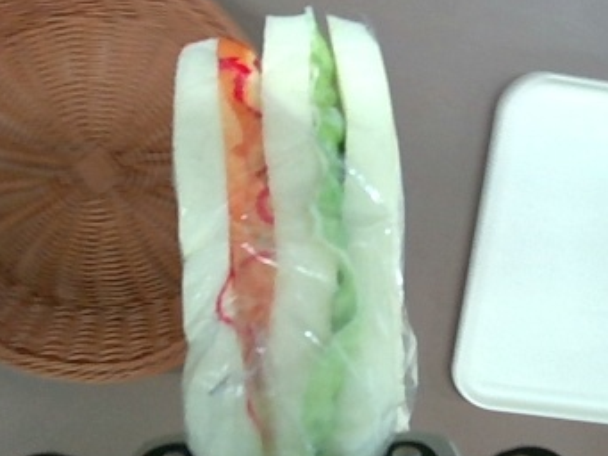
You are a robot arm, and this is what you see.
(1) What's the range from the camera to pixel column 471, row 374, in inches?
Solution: Depth: 21.6 in.
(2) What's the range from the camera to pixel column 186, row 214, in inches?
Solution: Depth: 4.9 in.
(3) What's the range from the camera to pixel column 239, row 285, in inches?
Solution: Depth: 4.7 in.
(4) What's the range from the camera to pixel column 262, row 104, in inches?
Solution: Depth: 5.0 in.
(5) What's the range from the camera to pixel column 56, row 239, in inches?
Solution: Depth: 21.1 in.
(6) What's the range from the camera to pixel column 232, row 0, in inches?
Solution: Depth: 19.3 in.
